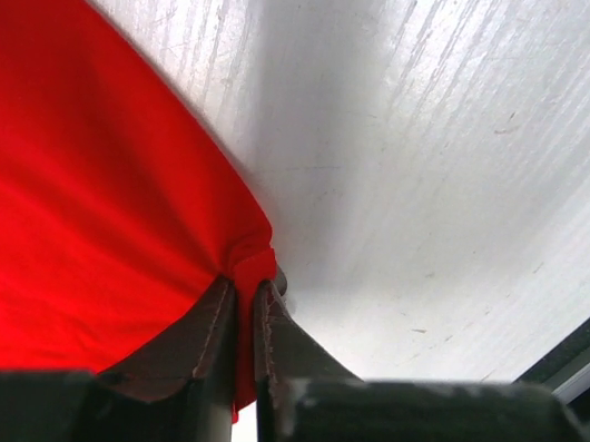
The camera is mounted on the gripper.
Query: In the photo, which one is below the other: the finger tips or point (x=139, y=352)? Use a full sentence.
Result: Point (x=139, y=352) appears below the finger tips in the photo.
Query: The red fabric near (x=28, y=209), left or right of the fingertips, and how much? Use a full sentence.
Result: The side offset from the fingertips to the red fabric works out to 2.4 in to the left.
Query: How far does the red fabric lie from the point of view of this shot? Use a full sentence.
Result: The depth of the red fabric is 5.4 in.
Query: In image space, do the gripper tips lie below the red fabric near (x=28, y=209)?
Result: Yes.
